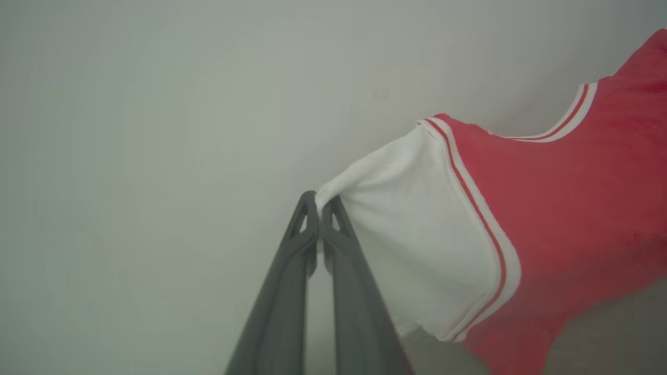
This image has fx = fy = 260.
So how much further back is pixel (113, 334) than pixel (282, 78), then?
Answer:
Estimated 10.1 centimetres.
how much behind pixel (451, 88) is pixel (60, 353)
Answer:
Pixel (60, 353) sits 5.9 centimetres further back.
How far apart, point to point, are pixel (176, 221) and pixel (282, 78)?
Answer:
It comes to 21.4 centimetres.
